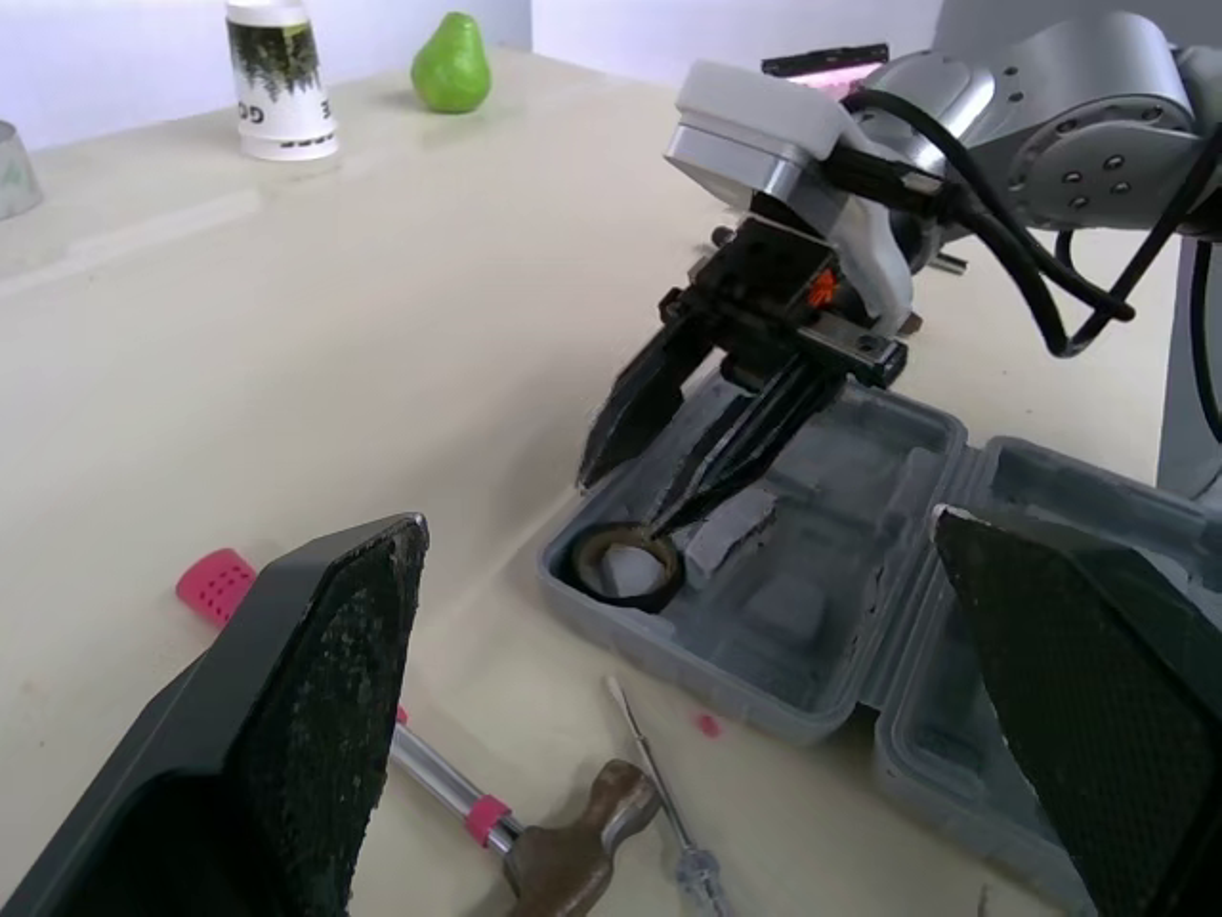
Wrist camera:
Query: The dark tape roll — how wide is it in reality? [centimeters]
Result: About 4.4 centimetres across.
